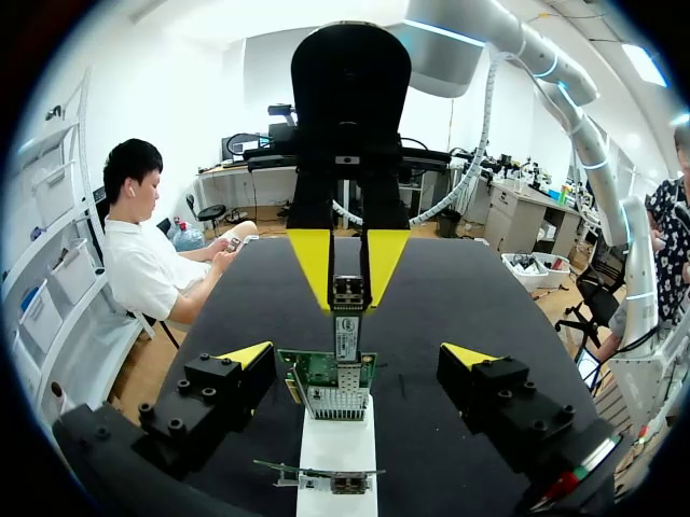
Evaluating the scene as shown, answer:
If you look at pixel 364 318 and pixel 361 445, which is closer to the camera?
pixel 361 445

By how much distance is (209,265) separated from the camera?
0.896 meters

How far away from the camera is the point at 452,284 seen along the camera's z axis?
43.9 cm

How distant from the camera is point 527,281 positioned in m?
1.449

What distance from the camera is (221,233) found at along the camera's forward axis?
2419 mm

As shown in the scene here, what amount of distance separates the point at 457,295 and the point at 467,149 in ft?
9.687

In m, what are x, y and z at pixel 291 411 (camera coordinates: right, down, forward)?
(-0.076, 0.178, 0.222)

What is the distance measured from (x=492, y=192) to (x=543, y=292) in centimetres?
108.1

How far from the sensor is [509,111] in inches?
78.84

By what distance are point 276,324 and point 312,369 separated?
215 mm

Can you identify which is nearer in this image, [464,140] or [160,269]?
[160,269]

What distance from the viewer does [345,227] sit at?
246.2 centimetres

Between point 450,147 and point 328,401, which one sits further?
point 450,147

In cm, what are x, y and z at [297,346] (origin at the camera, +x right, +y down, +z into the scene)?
(-8.5, 12.1, 30.8)

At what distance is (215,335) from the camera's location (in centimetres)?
30.6

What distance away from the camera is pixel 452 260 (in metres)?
0.520

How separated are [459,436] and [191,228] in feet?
6.661
